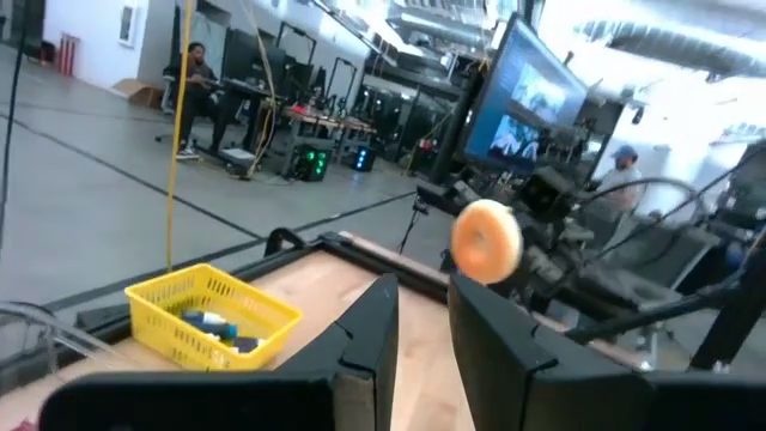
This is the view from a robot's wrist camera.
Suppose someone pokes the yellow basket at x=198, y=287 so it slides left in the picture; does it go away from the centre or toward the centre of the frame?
Away from the centre.

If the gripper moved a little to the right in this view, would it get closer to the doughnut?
Yes.

